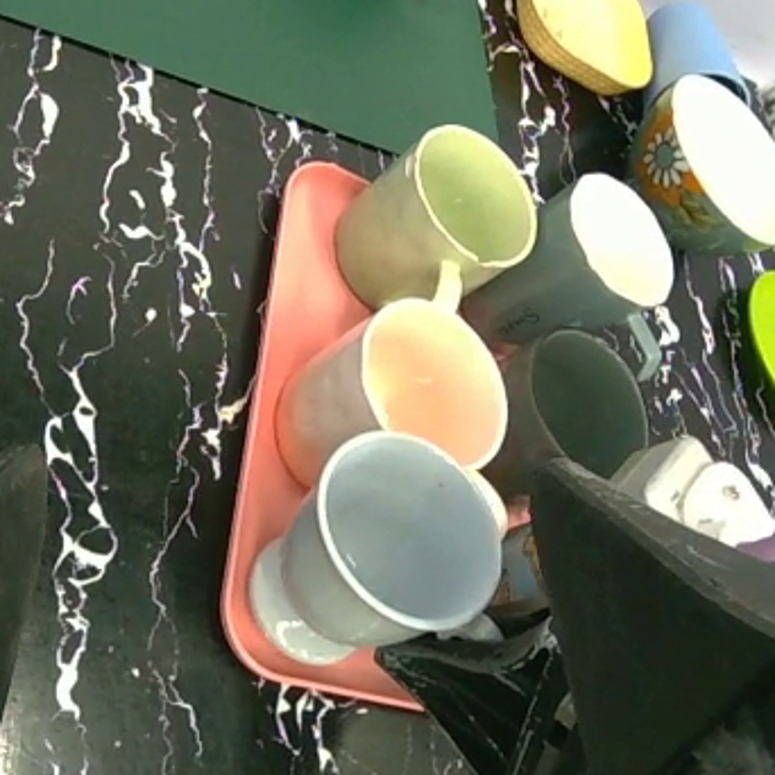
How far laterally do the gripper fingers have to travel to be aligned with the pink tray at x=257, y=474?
Just about 2.3 cm to the left.

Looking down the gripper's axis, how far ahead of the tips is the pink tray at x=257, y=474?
16.9 cm more.

